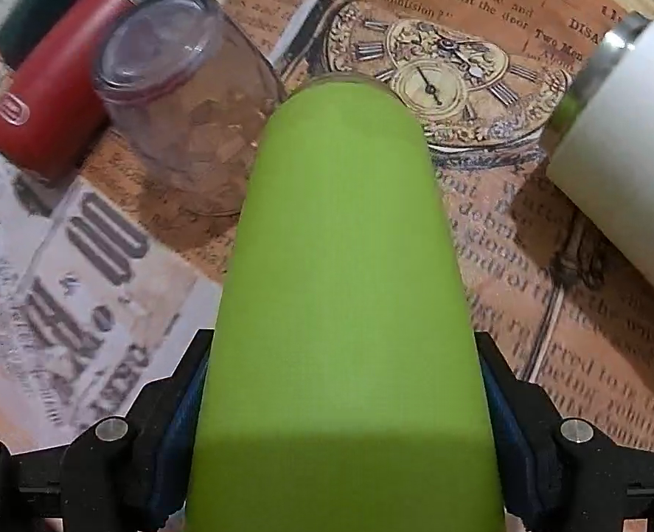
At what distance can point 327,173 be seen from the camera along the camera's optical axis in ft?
0.384

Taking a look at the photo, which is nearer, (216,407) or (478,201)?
(216,407)

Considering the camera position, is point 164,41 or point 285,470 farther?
point 164,41

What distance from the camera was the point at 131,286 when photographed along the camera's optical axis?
0.673ft

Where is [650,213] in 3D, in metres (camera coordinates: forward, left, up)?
(0.118, -0.103, 0.014)

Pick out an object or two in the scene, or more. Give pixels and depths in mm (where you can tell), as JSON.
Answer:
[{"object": "clear glass cup", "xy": [190, 94]}, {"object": "red flask", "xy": [57, 101], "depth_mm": 192}, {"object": "lime green cup", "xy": [345, 330], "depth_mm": 87}]

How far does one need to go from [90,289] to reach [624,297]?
24.9 centimetres

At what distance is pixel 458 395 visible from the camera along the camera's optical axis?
0.274 feet

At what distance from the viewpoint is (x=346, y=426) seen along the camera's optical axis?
2.97 inches

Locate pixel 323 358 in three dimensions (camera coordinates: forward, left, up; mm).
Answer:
(84, 1, -17)

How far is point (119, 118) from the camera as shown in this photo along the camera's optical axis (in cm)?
14.5

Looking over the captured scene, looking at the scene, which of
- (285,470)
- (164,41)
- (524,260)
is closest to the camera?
(285,470)

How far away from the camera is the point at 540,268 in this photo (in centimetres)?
17.3

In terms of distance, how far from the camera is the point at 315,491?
0.225ft

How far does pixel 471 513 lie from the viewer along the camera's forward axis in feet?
0.225

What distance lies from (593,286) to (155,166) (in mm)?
186

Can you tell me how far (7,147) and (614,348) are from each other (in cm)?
29.6

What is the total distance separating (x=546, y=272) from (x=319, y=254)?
0.386 ft
